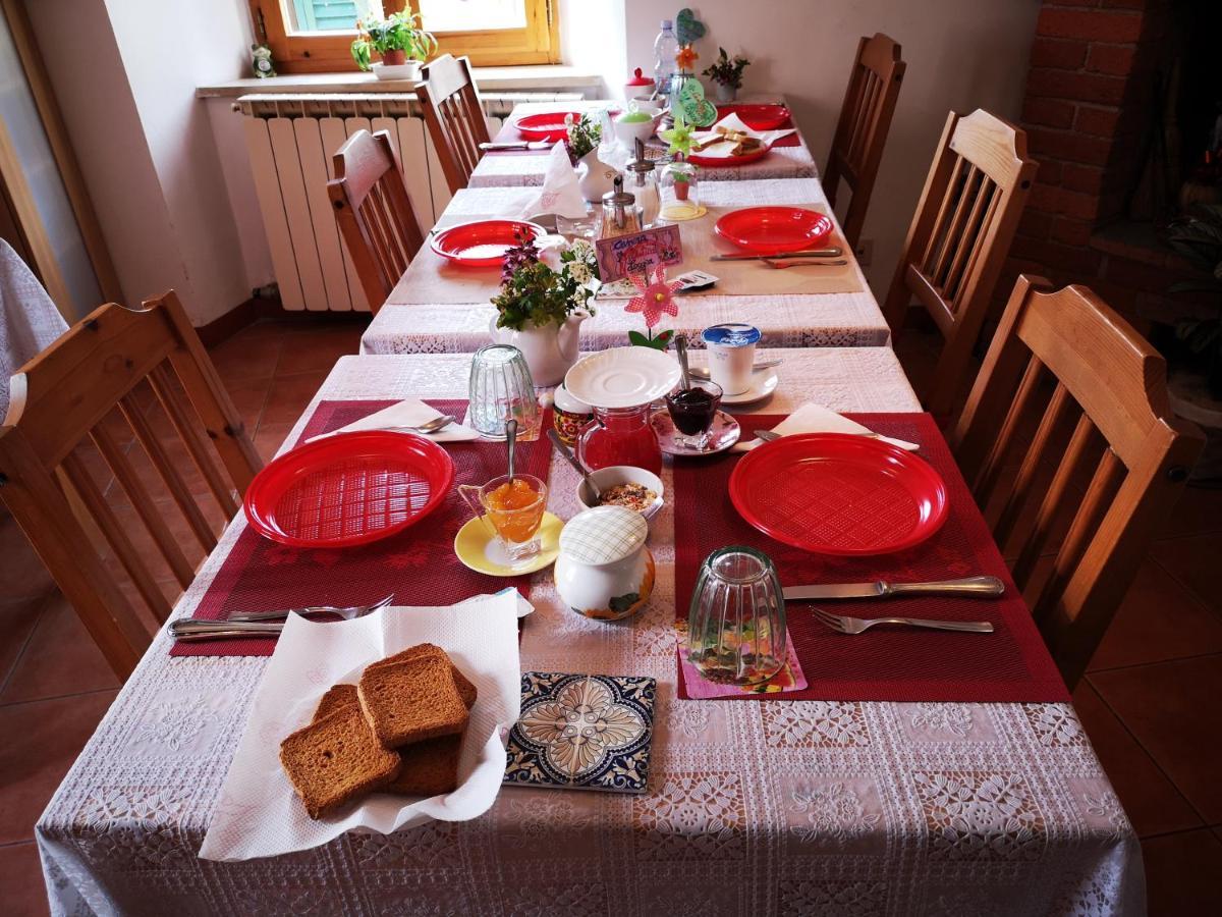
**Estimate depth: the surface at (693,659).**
1150 millimeters

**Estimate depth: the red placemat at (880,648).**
1158 millimeters

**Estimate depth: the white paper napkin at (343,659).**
1151 millimeters

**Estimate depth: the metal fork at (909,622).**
1173 millimeters

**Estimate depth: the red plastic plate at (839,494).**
1361 millimeters

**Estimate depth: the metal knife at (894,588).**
1207 millimeters

